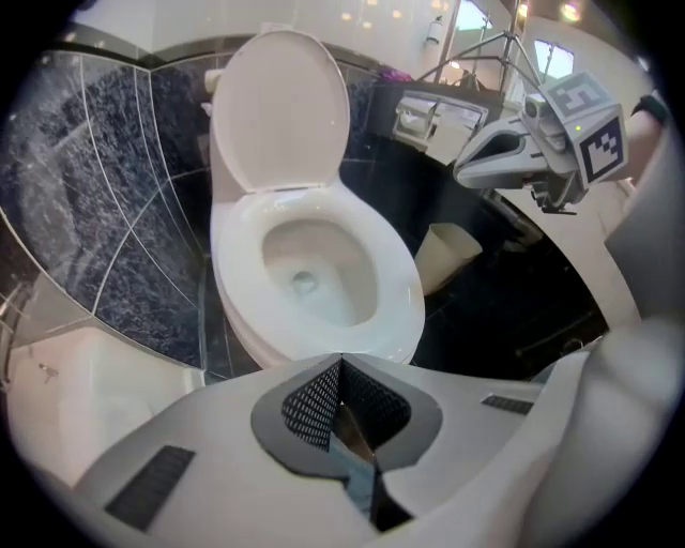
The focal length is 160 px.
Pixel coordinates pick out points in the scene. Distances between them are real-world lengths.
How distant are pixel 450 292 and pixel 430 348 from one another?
0.305 m

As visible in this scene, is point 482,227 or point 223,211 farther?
point 482,227

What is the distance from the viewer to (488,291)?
560 mm

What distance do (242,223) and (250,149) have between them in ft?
0.668

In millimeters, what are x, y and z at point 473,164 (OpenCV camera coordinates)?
(355, -285, 306)

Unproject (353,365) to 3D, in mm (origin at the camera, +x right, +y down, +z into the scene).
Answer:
(9, 56, 89)

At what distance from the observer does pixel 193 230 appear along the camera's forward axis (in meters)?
0.597

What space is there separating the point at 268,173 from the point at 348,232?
0.266 m

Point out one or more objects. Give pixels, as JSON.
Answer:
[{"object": "raised lid", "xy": [282, 108]}, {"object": "seat ring", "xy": [398, 295]}]

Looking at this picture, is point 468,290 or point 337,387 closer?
point 337,387

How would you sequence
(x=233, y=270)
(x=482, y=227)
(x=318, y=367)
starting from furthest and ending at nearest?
(x=482, y=227), (x=233, y=270), (x=318, y=367)

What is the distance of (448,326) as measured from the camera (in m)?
0.669

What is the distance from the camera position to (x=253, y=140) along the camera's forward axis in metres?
0.304

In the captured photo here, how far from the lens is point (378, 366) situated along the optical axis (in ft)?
0.279

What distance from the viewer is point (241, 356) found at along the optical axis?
516 mm

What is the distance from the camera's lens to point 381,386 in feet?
0.219

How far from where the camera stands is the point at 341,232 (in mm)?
413

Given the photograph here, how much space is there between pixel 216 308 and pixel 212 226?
1.554 feet
